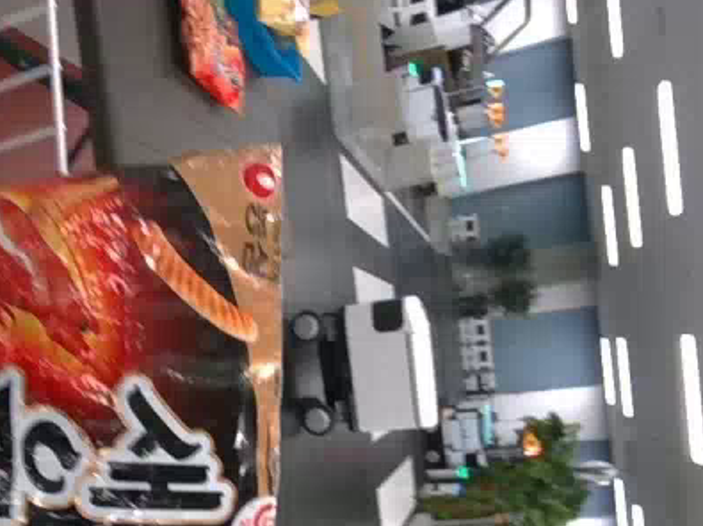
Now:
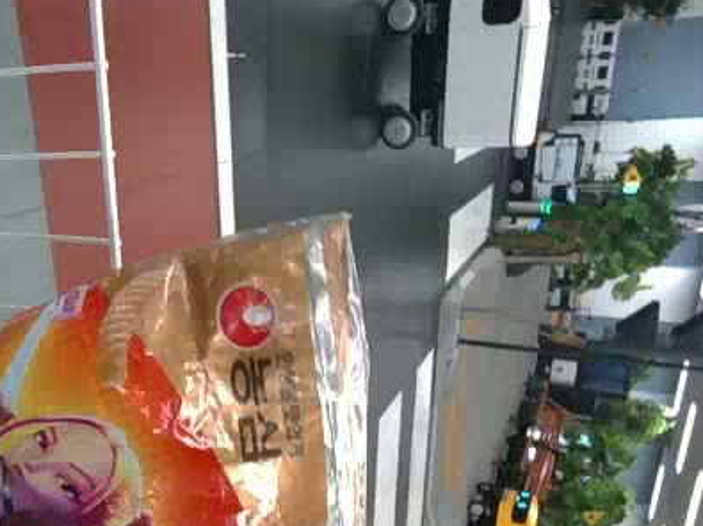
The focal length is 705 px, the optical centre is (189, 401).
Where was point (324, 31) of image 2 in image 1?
hidden
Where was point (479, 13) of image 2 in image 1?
[370, 324]
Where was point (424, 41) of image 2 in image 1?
[328, 346]
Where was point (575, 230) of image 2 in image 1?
[493, 492]
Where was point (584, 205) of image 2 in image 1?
[496, 468]
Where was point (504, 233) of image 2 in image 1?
[430, 499]
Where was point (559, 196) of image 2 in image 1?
[472, 462]
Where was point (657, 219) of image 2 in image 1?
[562, 477]
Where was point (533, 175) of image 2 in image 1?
[444, 445]
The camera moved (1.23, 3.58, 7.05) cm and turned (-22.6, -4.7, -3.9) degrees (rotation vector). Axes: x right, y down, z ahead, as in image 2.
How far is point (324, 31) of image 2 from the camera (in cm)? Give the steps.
Match in image 1: hidden, so can't triangulate
Depth ≈ 287.9 cm
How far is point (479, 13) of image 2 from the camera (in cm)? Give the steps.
Match in image 1: (370, 324)
Lens distortion: too large to triangulate
Depth ≈ 315.3 cm
